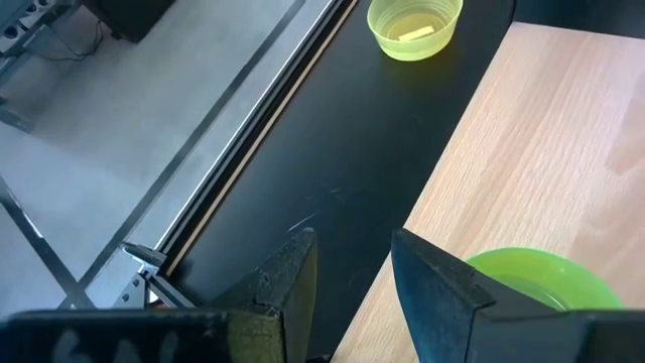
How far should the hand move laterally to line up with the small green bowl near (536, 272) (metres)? 0.143 metres to the right.
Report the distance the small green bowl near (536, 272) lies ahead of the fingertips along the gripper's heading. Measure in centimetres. 10.3 centimetres.
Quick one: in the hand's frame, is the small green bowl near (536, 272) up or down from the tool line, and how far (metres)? 0.084 metres down.
